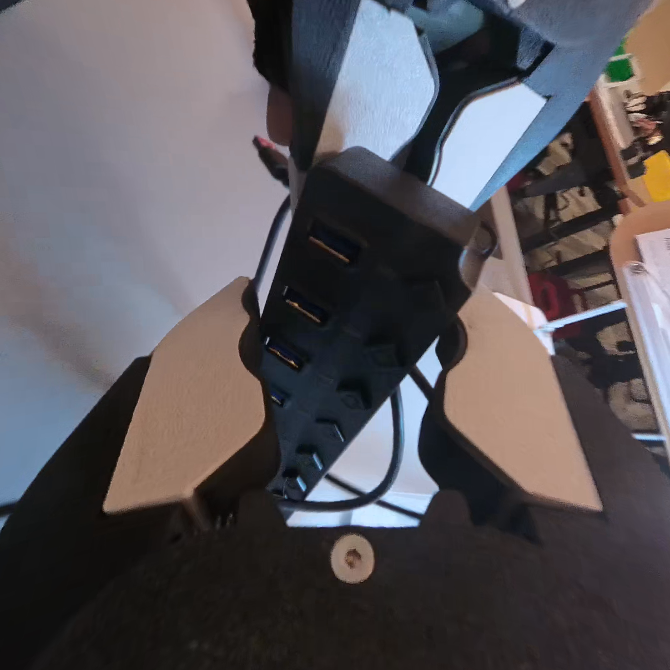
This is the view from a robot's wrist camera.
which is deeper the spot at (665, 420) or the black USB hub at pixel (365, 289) The spot at (665, 420)
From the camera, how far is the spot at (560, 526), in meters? 0.06 m
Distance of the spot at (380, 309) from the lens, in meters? 0.09 m
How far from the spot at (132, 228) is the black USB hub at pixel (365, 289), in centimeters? 20 cm
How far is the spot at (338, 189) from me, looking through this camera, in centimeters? 8 cm
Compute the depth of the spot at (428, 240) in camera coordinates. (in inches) 3 in
